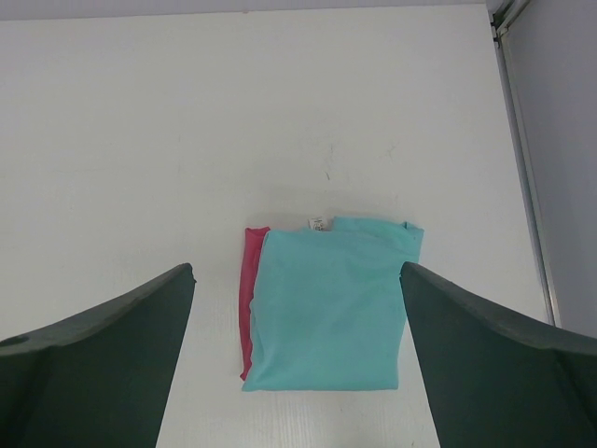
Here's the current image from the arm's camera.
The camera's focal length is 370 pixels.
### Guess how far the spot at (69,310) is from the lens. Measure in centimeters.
49.1 cm.

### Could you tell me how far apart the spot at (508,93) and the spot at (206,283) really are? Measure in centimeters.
58.4 cm.

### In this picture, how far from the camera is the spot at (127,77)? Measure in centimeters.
55.5 cm.

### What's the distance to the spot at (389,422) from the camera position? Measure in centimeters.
47.8 cm.

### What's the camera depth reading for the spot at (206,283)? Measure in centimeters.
50.2 cm.

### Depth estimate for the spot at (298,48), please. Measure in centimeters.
57.3 cm.

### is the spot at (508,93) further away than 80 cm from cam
Nope.

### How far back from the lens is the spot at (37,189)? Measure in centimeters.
52.0 cm.

